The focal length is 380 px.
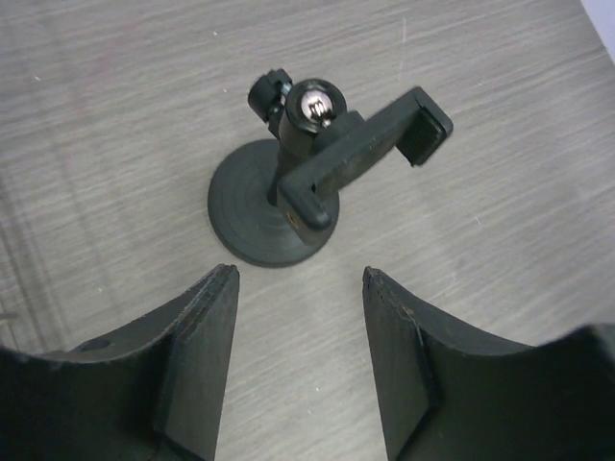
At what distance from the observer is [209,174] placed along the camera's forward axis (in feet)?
1.06

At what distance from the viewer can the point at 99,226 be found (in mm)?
299

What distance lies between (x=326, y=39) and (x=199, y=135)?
0.16m

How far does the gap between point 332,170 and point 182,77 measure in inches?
10.12

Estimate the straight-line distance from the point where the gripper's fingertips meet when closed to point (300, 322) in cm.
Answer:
17.6

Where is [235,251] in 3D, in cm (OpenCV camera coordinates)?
(-5.8, 1.5, 30.4)

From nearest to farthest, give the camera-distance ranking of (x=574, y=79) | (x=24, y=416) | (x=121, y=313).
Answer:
(x=24, y=416) < (x=121, y=313) < (x=574, y=79)

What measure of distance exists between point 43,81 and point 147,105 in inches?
3.31

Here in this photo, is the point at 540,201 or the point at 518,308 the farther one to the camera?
the point at 540,201

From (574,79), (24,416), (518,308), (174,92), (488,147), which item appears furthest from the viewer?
(574,79)

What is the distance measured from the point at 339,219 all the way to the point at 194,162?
13.5cm

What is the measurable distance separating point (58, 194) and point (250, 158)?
0.15 metres

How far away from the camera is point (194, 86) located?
13.16 inches

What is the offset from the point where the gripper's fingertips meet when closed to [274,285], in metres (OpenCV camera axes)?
(-0.025, 0.026, 0.168)

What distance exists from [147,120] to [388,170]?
0.22m

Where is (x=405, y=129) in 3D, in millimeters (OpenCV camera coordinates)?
(40, -42, 155)

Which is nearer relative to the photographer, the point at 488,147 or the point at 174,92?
the point at 174,92

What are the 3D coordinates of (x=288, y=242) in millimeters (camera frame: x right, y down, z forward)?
(-16, 8, 311)

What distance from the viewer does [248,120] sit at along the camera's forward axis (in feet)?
1.11

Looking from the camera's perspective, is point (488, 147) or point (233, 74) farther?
point (488, 147)

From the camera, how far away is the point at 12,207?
0.951ft

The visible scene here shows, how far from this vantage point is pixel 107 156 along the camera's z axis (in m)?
0.31

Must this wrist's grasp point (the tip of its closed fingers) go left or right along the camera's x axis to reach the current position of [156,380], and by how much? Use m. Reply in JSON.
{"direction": "left", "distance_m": 0.024}

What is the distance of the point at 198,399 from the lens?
0.09 meters

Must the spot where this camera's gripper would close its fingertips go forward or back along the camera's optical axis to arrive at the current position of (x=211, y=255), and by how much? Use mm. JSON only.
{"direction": "forward", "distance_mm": 163}

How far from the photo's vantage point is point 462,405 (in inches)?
2.29

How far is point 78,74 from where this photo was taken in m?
0.32
